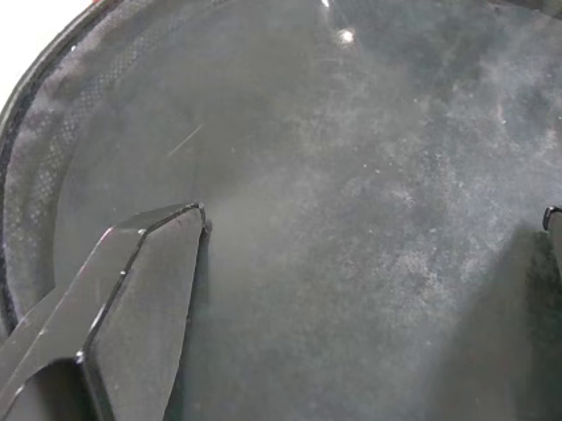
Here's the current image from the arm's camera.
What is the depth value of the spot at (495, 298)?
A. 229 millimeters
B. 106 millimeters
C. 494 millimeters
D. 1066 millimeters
B. 106 millimeters
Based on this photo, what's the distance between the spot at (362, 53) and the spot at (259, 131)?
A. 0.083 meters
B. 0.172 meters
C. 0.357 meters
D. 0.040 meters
D. 0.040 meters
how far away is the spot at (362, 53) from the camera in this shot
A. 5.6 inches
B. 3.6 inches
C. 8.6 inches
A. 5.6 inches
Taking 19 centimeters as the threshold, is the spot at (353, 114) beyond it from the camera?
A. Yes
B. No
B. No
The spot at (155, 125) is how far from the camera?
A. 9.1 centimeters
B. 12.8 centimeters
B. 12.8 centimeters
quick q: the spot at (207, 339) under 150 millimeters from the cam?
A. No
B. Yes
B. Yes
